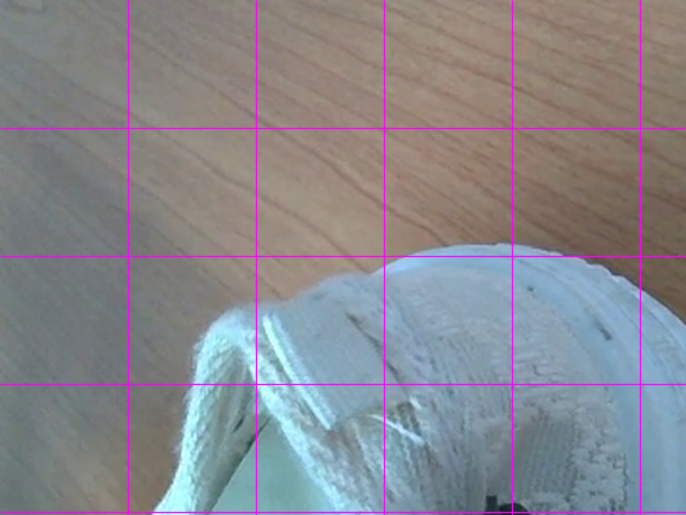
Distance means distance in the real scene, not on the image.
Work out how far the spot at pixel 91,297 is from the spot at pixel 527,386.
~184 mm
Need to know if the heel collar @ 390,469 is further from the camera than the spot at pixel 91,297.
No
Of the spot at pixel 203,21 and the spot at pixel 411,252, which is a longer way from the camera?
The spot at pixel 203,21
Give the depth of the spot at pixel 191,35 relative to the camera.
~242 mm
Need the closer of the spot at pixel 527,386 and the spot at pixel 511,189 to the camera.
The spot at pixel 527,386
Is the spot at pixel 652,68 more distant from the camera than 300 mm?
No
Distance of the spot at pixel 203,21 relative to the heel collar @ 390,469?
~194 mm
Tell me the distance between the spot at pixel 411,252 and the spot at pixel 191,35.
~112 mm
